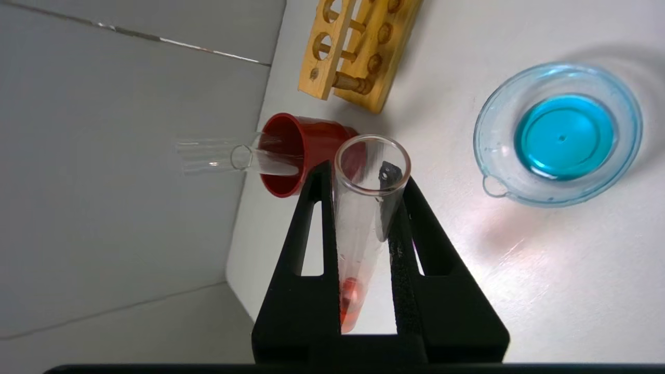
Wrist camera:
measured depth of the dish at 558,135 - 23.2 cm
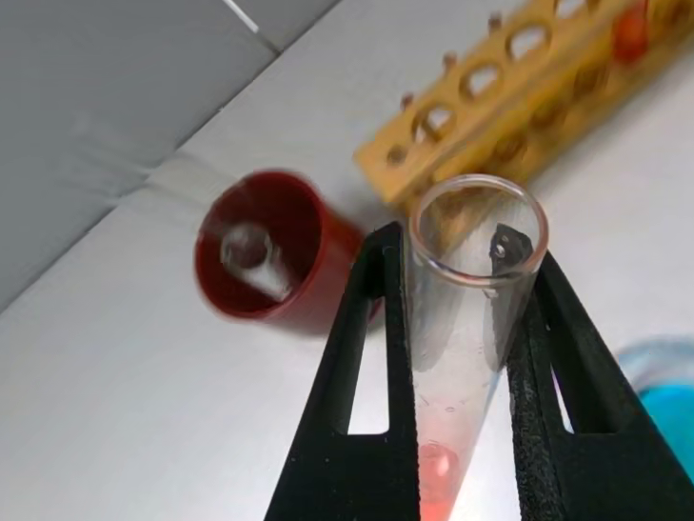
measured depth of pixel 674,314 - 29.8 cm
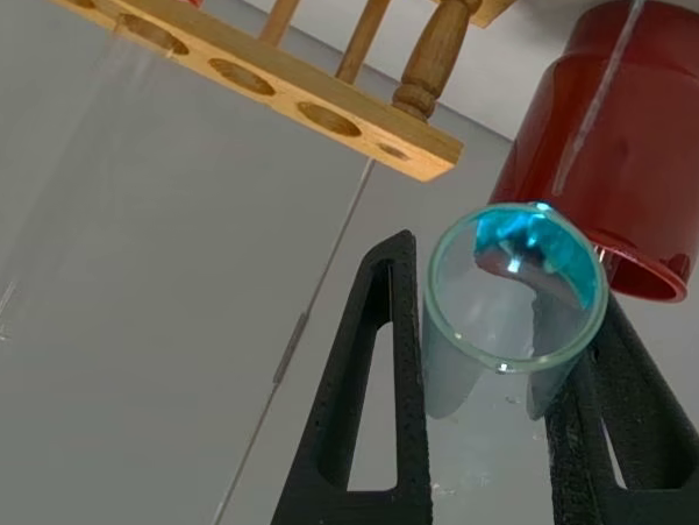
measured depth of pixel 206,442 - 44.1 cm
